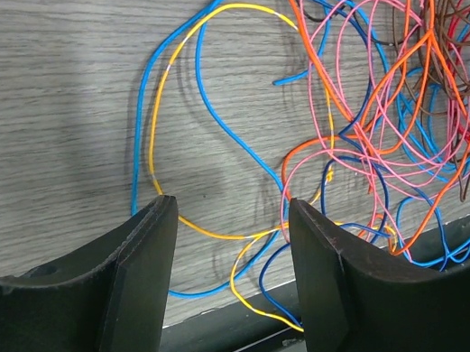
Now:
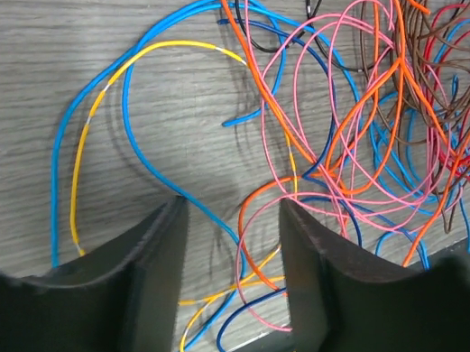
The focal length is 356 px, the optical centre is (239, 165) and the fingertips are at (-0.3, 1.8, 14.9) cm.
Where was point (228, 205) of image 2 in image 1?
[273, 156]
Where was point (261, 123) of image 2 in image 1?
[306, 84]
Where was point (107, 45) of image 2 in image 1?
[184, 5]
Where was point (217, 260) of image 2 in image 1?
[261, 205]
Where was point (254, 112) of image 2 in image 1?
[299, 74]
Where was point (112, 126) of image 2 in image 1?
[183, 76]
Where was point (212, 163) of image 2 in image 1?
[262, 117]
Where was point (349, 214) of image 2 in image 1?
[377, 174]
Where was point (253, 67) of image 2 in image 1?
[304, 34]
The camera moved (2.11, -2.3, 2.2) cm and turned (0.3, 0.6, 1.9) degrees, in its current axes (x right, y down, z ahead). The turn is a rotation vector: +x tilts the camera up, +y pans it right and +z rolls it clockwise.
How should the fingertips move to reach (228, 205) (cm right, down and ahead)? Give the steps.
Same point in image 1: (273, 156)
Lens distortion: small
Corrected for the turn = (273, 156) rotated by (-0.3, -0.6, -1.9) degrees = (269, 157)
Parallax in y = 157 - 205 = -48 px
Pixels from centre = 157 - 165 = -8 px
Depth = (focal length × move down - pixels from centre × move ahead) / parallax = (356 × (-2.3) - (-8) × 2.2) / (-48) = (-818.8 - (-17.6)) / (-48) = -801.2 / (-48) = 16.7 cm
Right of the camera = (x - centre x) × depth / focal length = (228 - 239) × 16.7 / 356 = -0.5 cm
Down from the camera = (y - centre y) × depth / focal length = (205 - 165) × 16.7 / 356 = 1.9 cm
Offset = (right, down, depth) - fingertips = (-0.5, 1.9, 16.7) - (-0.3, 1.8, 14.9) = (-0.2, 0.1, 1.8) cm
If I closed now, would that point be between the fingertips? maybe
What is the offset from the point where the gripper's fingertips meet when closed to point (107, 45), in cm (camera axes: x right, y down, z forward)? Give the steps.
Same point in image 1: (184, 5)
Lens distortion: small
Corrected for the turn = (184, 5) rotated by (-0.3, -0.6, -1.9) degrees = (175, 9)
Parallax in x = 175 - 107 = 68 px
Pixels from centre = 175 - 239 = -64 px
Depth = (focal length × move right - pixels from centre × move ahead) / parallax = (356 × 2.11 - (-64) × 2.2) / 68 = (751.16 - (-140.8)) / 68 = 891.96 / 68 = 13.1 cm
Right of the camera = (x - centre x) × depth / focal length = (107 - 239) × 13.1 / 356 = -4.9 cm
Down from the camera = (y - centre y) × depth / focal length = (45 - 165) × 13.1 / 356 = -4.4 cm
Offset = (right, down, depth) - fingertips = (-4.9, -4.4, 13.1) - (-0.3, 1.8, 14.9) = (-4.6, -6.2, -1.8) cm
If I closed now, would that point be between the fingertips? no
